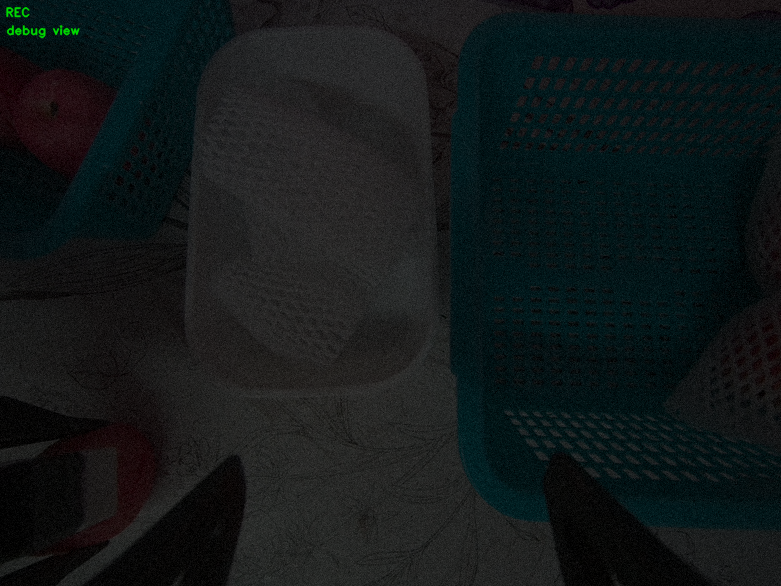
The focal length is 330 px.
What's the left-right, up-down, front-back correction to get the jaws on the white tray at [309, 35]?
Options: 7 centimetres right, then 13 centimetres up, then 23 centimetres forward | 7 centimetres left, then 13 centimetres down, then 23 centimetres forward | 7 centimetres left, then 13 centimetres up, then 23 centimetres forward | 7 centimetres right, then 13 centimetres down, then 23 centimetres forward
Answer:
7 centimetres left, then 13 centimetres up, then 23 centimetres forward
